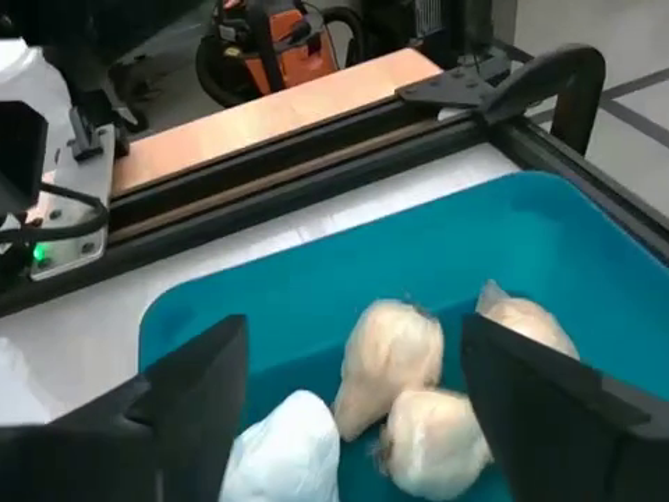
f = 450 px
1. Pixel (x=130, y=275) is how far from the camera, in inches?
11 inches
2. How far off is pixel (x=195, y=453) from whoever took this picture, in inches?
3 inches
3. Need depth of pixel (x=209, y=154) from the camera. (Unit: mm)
379 millimetres
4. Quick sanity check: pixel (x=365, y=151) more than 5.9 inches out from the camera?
Yep
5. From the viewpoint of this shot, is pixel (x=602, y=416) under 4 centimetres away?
Nope
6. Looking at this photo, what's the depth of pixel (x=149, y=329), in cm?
17 centimetres
